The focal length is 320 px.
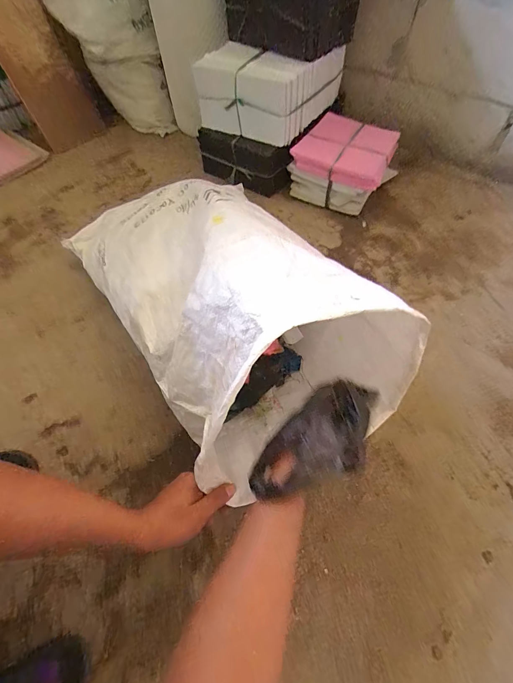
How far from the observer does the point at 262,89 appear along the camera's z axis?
31.82 inches

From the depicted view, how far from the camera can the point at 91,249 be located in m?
0.755

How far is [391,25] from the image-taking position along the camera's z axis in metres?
0.875

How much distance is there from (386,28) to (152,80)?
0.749 metres

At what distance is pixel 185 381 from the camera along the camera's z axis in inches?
18.28

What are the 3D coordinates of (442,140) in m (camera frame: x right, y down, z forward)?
(0.597, -0.645, 1.014)

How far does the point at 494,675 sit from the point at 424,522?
184 mm

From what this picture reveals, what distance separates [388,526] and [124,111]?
1.421m

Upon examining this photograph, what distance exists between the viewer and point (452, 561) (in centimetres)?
49.1

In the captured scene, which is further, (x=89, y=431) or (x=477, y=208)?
(x=477, y=208)

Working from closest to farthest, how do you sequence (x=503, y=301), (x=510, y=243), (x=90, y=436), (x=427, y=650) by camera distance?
1. (x=427, y=650)
2. (x=90, y=436)
3. (x=503, y=301)
4. (x=510, y=243)

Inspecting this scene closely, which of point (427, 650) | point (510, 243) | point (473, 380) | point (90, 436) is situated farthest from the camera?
point (510, 243)

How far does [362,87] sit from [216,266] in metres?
1.008

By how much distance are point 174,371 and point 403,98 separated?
1129 mm

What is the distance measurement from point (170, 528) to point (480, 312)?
30.97 inches

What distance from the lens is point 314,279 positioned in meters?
0.373

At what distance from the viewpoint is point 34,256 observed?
84.5 centimetres

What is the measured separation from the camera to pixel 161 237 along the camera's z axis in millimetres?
579

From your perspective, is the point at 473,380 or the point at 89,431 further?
the point at 473,380

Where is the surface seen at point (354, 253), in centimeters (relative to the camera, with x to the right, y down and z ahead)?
(27.3, -24.5, 88.0)

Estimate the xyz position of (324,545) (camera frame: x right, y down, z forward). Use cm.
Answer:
(11.1, 33.4, 51.6)

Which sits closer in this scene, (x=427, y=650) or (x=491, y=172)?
(x=427, y=650)

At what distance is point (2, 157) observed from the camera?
1041 mm
